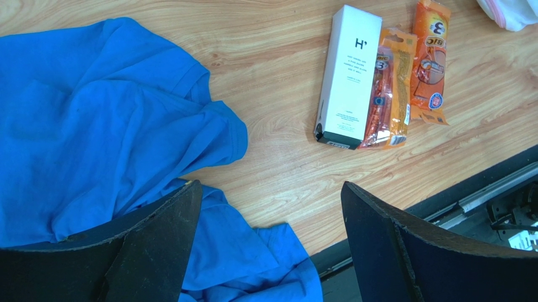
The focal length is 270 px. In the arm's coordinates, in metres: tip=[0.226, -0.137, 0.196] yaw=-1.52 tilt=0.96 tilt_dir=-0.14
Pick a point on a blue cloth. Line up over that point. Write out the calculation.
Blue cloth: pixel (94, 126)
Spot straight below the gripper: (230, 177)
Error right in the image ≈ -0.138 m
Error up in the image ≈ 0.050 m
Image right, in the arm's axes = (cos(yaw), sin(yaw)) = (cos(-1.52), sin(-1.52)) = (0.051, -0.999)
Image up, in the arm's axes = (-sin(yaw), cos(yaw)) = (0.999, 0.051)
Move = error right · image right + error up · image up = -0.138 · (0.051, -0.999) + 0.050 · (0.999, 0.051) = (0.043, 0.140) m
Target = tip + move = (0.226, -0.137) + (0.043, 0.140) = (0.269, 0.003) m
Length of the move = √(0.043² + 0.140²) = 0.146 m
Lined up before moving (within 0.02 m)? 0.146 ≥ 0.02, so no
